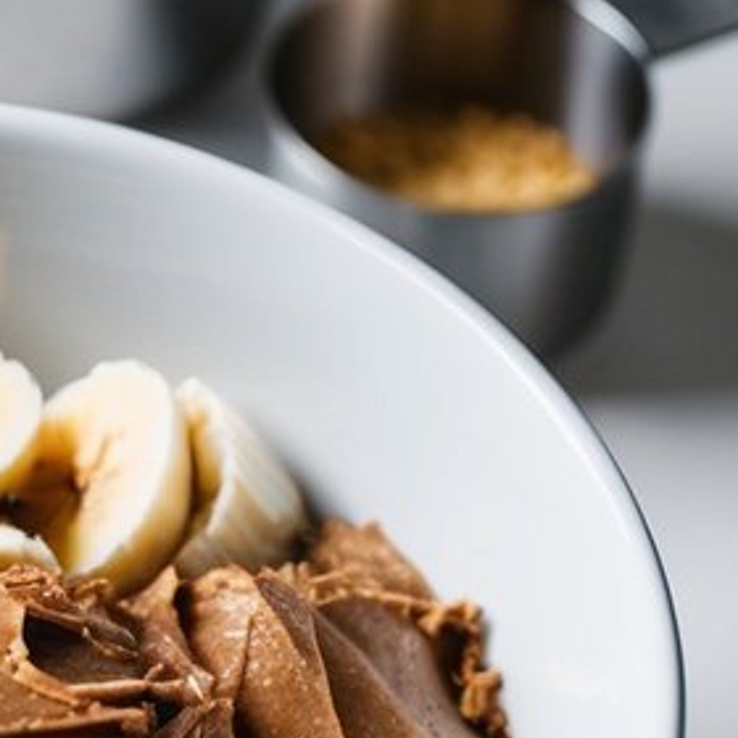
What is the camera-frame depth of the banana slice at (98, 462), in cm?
59.3
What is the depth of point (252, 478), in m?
0.588
